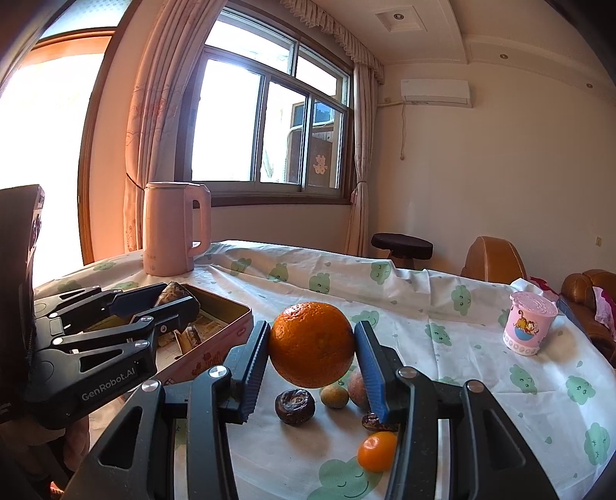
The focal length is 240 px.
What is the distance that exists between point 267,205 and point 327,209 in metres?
0.71

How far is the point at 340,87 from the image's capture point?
6.743ft

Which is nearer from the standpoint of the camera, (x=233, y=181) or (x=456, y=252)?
(x=233, y=181)

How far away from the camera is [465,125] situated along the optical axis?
5.605 feet

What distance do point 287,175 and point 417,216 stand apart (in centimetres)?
142.3

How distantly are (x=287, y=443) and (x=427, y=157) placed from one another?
8.580ft

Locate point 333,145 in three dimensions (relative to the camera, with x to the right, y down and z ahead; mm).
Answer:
(234, -1224, 2197)

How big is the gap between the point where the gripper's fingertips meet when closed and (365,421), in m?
0.12

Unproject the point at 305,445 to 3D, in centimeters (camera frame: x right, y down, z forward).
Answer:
(-0.5, 15.2, 15.7)

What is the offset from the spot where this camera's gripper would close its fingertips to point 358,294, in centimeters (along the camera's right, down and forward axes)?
(8.8, 1.9, 30.4)

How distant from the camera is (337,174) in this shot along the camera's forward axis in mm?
2267

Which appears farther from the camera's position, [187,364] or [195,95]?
[195,95]

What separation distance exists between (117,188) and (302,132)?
1.51 m

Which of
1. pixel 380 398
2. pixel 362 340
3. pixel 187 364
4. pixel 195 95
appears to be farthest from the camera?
pixel 195 95

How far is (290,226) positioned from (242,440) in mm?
1717

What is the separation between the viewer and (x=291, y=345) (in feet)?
0.34

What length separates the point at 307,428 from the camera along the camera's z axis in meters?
0.17

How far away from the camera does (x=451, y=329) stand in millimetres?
342

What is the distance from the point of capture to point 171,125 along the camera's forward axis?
856 mm

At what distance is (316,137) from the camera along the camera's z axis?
1956mm

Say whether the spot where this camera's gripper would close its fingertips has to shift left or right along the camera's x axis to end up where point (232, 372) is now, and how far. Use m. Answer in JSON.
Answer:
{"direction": "left", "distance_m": 0.030}

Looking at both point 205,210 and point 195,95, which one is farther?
point 195,95

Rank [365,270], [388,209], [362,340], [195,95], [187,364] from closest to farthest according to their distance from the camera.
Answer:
[362,340] → [187,364] → [365,270] → [195,95] → [388,209]

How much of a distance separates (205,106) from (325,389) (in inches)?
60.60

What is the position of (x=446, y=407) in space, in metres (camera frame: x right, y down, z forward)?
(0.046, 0.049, 0.060)

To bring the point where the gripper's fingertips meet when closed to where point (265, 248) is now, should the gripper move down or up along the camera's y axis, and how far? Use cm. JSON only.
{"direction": "up", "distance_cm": 7.4}

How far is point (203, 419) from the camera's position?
5.2 cm
